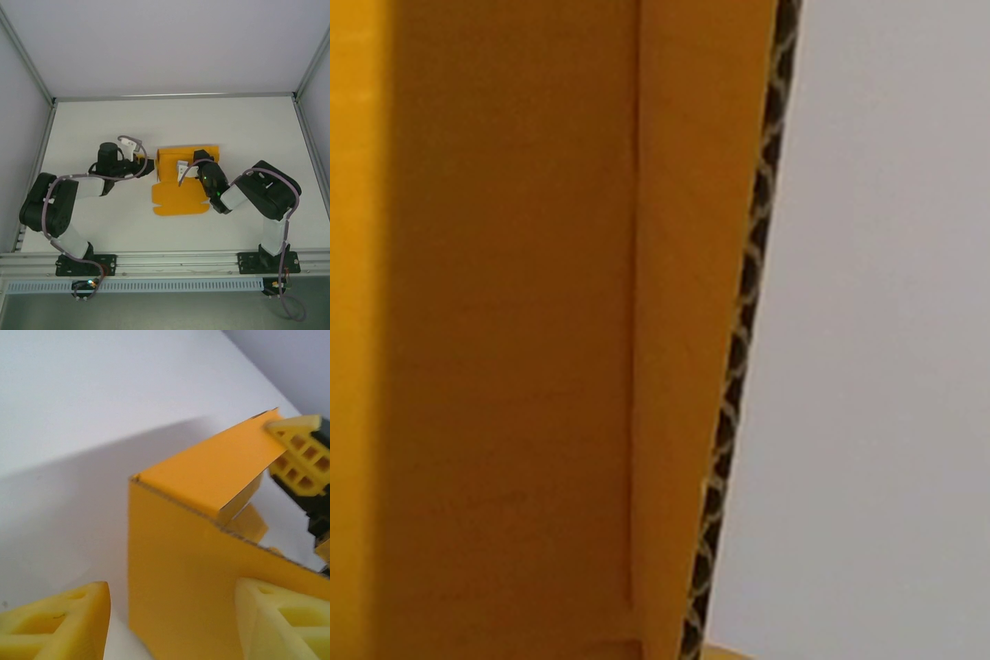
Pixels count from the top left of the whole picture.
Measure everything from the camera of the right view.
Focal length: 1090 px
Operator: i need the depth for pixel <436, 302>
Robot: Approx. 9.5 cm.
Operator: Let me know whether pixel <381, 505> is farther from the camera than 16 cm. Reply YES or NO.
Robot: NO.
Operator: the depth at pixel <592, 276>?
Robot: Approx. 10.0 cm.
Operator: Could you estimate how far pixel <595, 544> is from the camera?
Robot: Approx. 10.8 cm.
